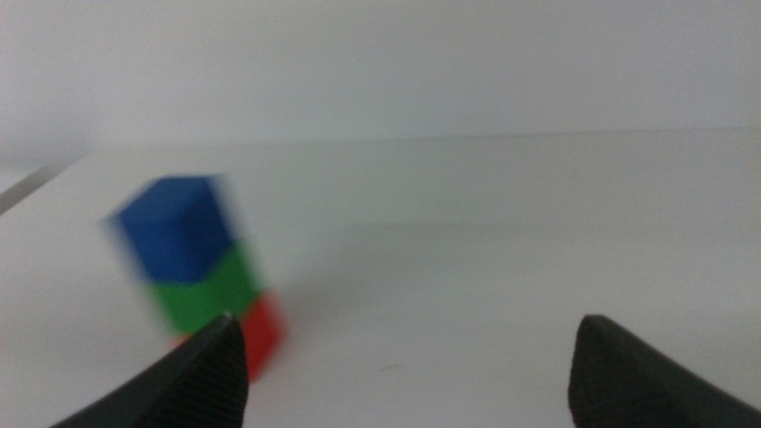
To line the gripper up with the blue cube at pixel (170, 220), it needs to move 130 millimetres to the left.
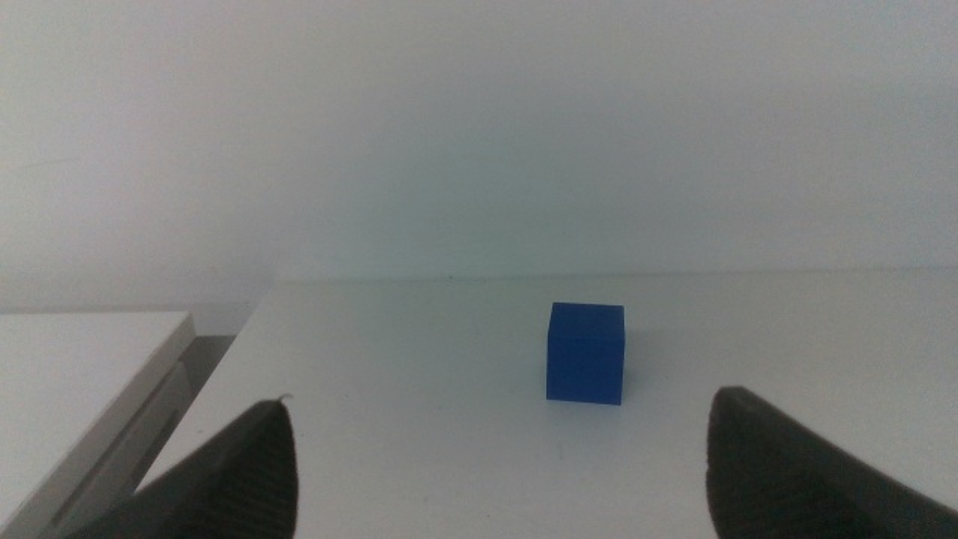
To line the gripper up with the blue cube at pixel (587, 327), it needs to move 69 millimetres to the right.
